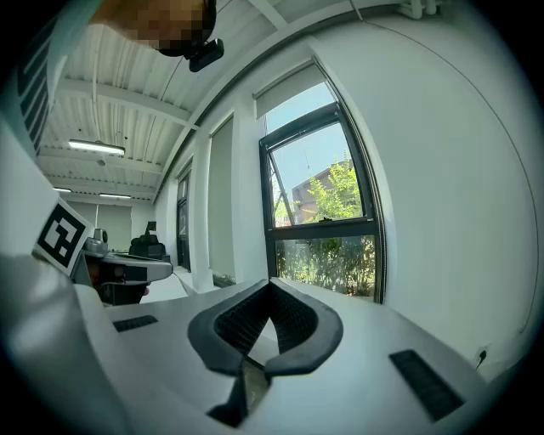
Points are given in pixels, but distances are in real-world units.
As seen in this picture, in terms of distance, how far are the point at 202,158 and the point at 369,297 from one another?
2.232 metres

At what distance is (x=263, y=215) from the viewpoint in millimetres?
1006

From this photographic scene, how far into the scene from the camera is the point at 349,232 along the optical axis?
0.663 metres

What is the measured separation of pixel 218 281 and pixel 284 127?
1870mm

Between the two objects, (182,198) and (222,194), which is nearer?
(222,194)

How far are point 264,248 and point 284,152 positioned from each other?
865mm

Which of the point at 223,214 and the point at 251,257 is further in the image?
the point at 223,214

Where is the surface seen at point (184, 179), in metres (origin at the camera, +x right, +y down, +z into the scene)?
(-1.904, -0.802, 2.496)

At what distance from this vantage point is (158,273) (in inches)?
4.69

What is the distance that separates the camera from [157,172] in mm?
2481

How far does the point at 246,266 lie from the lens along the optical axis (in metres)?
0.802

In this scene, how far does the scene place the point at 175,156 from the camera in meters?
2.241

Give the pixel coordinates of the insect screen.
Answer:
[289,89]

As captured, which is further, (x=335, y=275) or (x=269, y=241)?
(x=269, y=241)

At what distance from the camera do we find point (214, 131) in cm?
154.2

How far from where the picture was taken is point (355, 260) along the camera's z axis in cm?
72.7

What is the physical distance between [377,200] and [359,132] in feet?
1.321

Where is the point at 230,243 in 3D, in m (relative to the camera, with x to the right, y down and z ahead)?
(-0.379, 0.268, 1.203)
